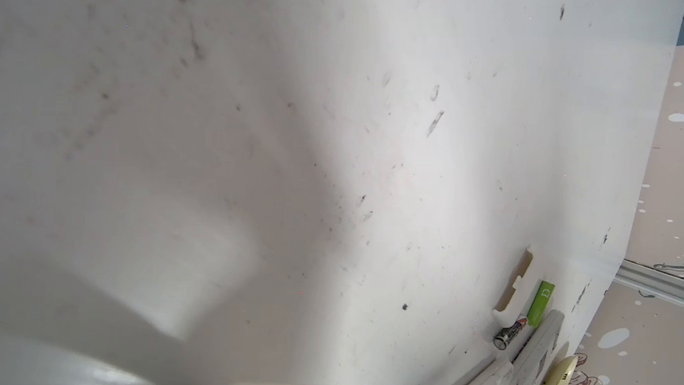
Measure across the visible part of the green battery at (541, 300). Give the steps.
True size ≈ 4.3 cm
Opposite edges: (530, 326), (549, 283)
Size in the image = sqrt((549 - 530)^2 + (326 - 283)^2) = 47 px
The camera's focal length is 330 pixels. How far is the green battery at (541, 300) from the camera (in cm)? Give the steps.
Distance = focal length * true size / size in the image = 330 * 4.3 / 47 = 30.2 cm
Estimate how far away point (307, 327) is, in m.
0.118
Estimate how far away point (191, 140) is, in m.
0.073
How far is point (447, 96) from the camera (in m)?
0.128
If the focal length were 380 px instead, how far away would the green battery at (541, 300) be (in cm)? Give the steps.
Distance = focal length * true size / size in the image = 380 * 4.3 / 47 = 34.8 cm
